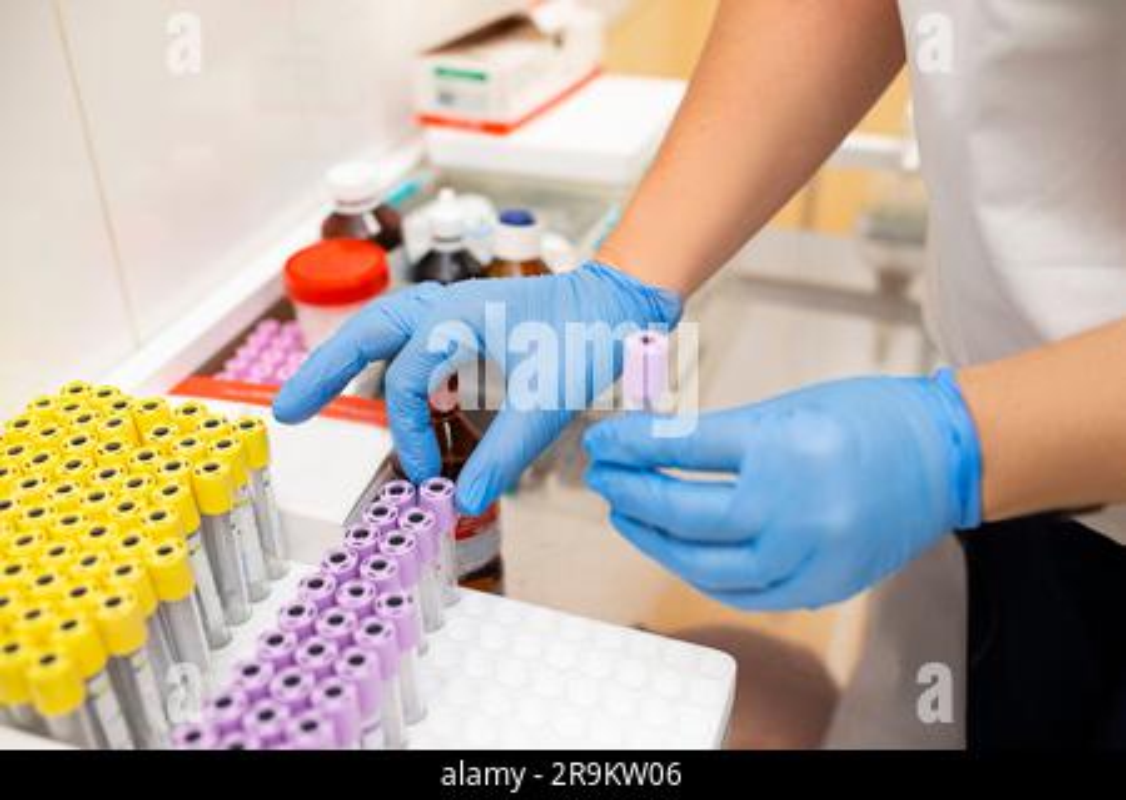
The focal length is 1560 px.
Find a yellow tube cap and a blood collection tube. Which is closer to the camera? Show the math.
Yellow tube cap: pixel (56, 683), depth ≈ 54.4 cm
Blood collection tube: pixel (221, 538), depth ≈ 62.7 cm
Comparison: 54.4 < 62.7
Closer: yellow tube cap
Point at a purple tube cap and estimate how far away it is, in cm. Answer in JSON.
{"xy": [339, 708], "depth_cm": 55.6}
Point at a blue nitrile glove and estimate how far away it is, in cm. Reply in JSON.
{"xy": [479, 323], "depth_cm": 70.5}
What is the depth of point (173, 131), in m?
0.796
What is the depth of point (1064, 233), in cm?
72.6
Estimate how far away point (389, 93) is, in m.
0.999
